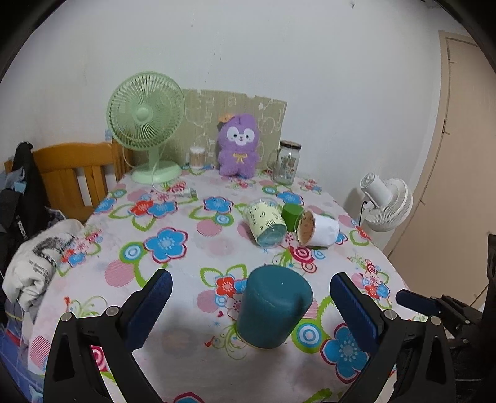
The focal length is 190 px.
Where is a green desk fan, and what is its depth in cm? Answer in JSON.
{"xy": [145, 124], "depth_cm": 38.7}
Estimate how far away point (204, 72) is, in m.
0.503
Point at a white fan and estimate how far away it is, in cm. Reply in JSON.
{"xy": [387, 201], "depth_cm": 70.8}
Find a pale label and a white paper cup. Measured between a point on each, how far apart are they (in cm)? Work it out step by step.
Pale label: pixel (267, 223), depth ≈ 32.9 cm
White paper cup: pixel (317, 228), depth ≈ 33.5 cm
Offset across the image ≈ 9.6 cm
Depth offset = 33.5 - 32.9 = 0.6 cm
Straight-line distance = √(offset across the image² + depth offset²) = √(9.6² + 0.6²) = 9.6 cm
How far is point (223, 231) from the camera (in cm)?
38.6
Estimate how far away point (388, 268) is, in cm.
34.6
